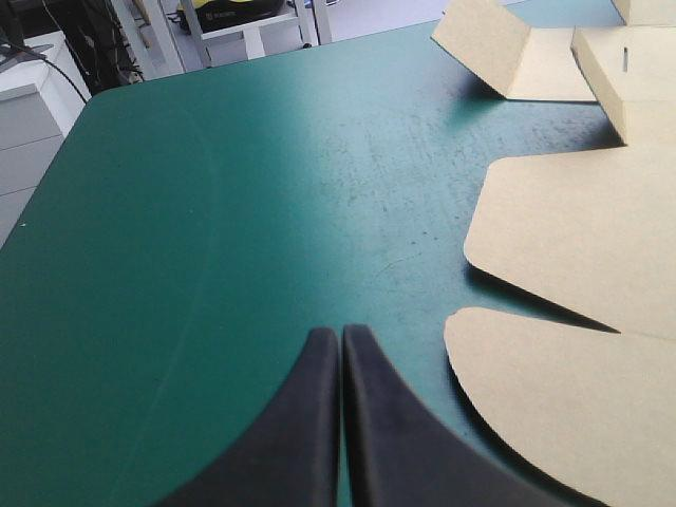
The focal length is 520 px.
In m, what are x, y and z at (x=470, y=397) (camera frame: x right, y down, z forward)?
(0.075, 0.094, 0.289)

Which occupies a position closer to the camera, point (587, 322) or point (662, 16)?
point (587, 322)

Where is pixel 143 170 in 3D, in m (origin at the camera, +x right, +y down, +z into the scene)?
(-0.200, -0.060, 0.549)

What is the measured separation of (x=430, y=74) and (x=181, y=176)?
30.5cm

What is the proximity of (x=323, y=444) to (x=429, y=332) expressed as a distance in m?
0.27

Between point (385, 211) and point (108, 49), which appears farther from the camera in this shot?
point (108, 49)

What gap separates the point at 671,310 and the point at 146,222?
0.41 m

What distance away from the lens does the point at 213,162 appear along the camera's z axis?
0.54 m

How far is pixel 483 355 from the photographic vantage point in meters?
0.31

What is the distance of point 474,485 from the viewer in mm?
61

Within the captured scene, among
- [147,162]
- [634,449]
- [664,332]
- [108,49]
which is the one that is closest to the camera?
[634,449]

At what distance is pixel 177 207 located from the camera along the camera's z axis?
1.594 feet

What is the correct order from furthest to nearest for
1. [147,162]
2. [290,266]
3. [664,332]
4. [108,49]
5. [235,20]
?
[235,20] > [108,49] > [147,162] > [290,266] > [664,332]

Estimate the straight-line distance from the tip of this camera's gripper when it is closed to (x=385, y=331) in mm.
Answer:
221

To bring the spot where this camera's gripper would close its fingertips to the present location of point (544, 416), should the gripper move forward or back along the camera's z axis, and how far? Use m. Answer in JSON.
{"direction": "forward", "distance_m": 0.154}

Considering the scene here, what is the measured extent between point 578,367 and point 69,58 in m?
1.94

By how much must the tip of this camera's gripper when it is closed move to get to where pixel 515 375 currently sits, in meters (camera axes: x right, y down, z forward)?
(0.100, 0.052, 0.174)

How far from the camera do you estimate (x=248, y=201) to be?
1.555 ft

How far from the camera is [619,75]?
529mm

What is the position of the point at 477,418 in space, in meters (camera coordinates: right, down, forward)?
(0.077, 0.103, 0.282)

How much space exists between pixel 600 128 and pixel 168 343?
1.322 ft

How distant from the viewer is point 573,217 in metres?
0.39

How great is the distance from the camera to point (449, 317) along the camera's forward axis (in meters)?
0.34

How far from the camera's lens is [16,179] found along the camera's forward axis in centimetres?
158.4

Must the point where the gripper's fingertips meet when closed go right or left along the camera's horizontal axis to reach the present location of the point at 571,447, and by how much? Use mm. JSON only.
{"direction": "right", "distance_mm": 116}

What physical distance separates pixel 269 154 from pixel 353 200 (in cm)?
12.7
